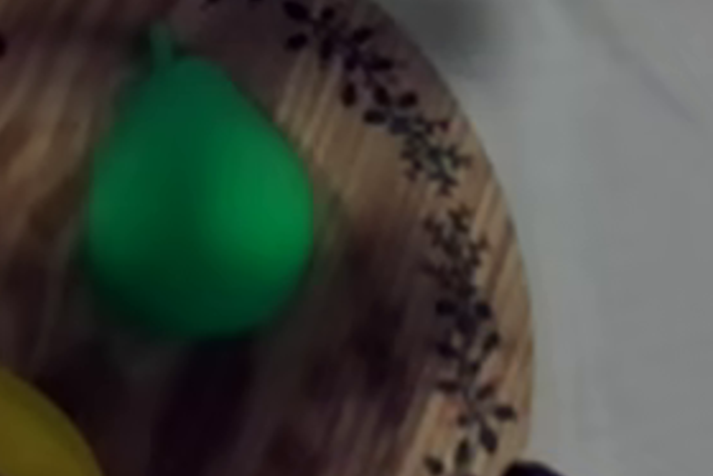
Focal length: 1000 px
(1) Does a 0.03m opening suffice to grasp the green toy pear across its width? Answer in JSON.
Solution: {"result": false}
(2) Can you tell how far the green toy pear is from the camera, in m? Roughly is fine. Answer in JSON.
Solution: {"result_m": 0.25}
